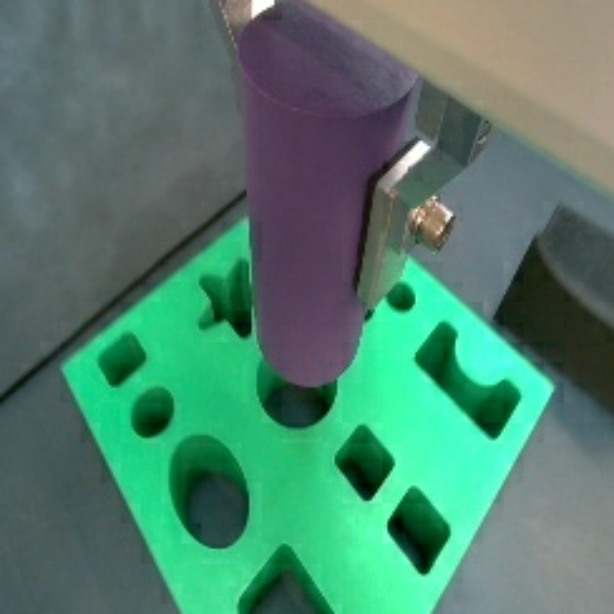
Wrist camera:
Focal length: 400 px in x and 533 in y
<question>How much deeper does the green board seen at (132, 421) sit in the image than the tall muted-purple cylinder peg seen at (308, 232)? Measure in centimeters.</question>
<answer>12.4cm</answer>
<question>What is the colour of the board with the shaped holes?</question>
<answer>The board is bright green.</answer>
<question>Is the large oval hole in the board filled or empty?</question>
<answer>The large oval hole is empty.</answer>
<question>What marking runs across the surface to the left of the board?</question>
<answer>A thin dark line runs diagonally across the surface.</answer>
